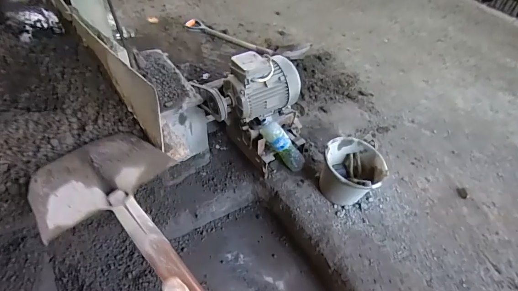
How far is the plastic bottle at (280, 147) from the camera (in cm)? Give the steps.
Edge pixels: (262, 121), (301, 169)
Actual span ≈ 27.1 cm
Span in the image = √((301 - 262)² + (169 - 121)²) = 62 px
Focal length ≈ 310 px
Depth = focal length · actual span / span in the image = 310 · 27.1 / 62 = 135.5 cm
